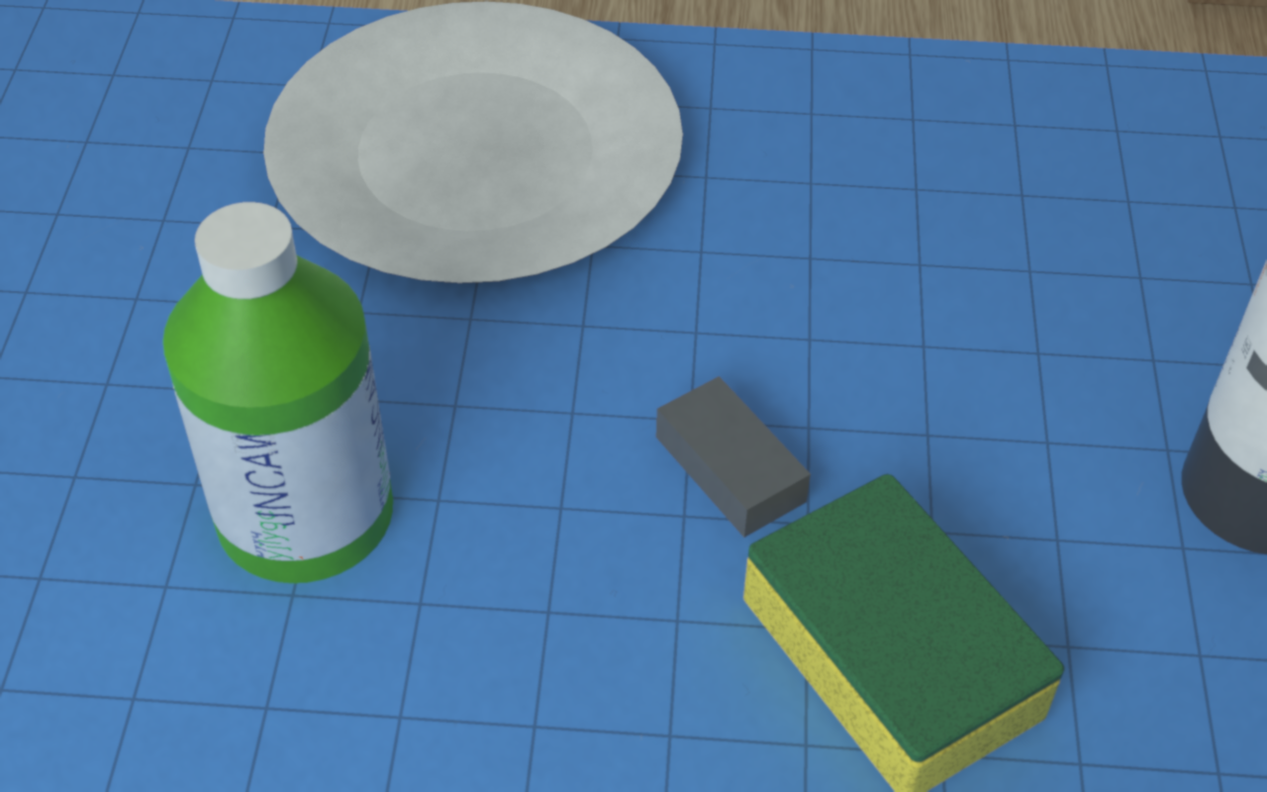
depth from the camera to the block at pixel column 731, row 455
Maybe 0.661 meters.
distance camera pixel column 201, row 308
Pixel column 201, row 308 sits about 0.565 meters away.
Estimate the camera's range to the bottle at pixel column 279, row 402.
About 0.566 meters.
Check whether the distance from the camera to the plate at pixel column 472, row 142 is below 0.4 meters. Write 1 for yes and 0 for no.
0
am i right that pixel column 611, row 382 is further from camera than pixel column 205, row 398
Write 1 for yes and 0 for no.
1
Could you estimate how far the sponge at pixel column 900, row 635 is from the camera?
About 0.593 meters from the camera.
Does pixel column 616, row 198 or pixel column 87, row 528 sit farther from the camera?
Pixel column 616, row 198 sits farther back.
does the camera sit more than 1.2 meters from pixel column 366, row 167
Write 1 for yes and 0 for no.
0
